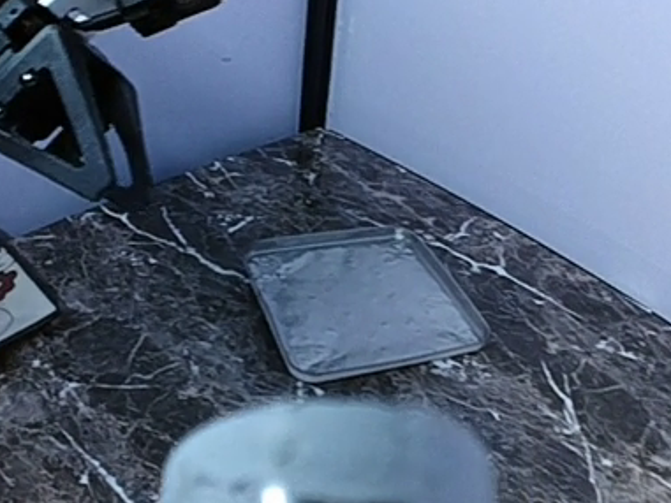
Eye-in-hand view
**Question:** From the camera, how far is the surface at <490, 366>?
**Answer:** Roughly 49.8 cm.

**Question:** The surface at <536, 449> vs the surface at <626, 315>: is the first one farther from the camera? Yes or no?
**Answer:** No.

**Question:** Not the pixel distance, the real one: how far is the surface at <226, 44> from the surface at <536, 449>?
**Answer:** Looks like 58.8 cm.

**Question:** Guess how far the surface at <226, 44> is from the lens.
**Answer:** Its depth is about 72.9 cm.

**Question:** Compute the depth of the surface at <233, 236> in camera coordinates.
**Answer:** About 61.2 cm from the camera.

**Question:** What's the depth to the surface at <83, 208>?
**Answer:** Its depth is about 67.0 cm.

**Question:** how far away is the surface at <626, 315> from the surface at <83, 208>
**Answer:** Estimated: 62.0 cm.

